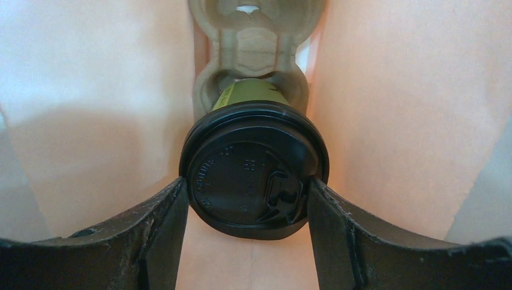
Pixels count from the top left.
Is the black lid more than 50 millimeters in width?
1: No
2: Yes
2
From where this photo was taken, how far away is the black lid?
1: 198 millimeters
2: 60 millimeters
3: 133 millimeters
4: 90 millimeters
3
